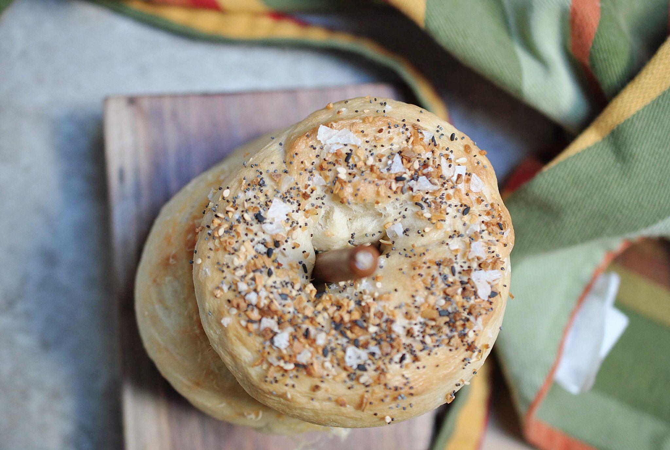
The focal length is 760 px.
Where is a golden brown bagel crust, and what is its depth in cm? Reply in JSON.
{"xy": [380, 312], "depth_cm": 21.8}
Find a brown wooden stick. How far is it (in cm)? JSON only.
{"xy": [345, 263], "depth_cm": 20.6}
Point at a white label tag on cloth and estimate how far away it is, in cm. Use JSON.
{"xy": [591, 335], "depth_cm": 33.4}
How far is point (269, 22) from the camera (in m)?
0.33
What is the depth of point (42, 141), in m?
0.32
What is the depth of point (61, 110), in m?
0.32
